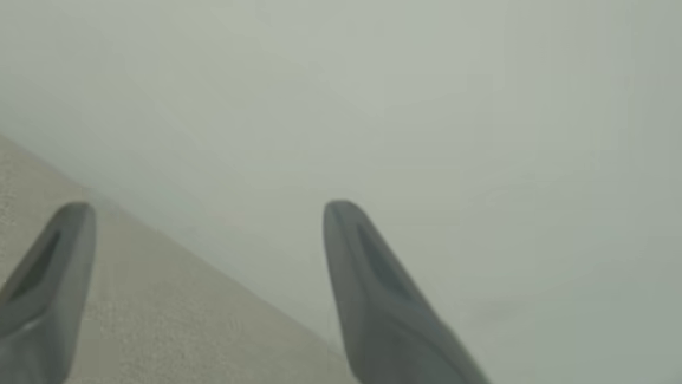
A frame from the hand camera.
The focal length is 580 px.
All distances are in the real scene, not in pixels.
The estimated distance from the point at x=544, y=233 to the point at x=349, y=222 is 32 in.
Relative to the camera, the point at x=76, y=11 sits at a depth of 20 in.
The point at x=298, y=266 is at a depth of 30 in.
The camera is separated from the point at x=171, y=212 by 26 in.
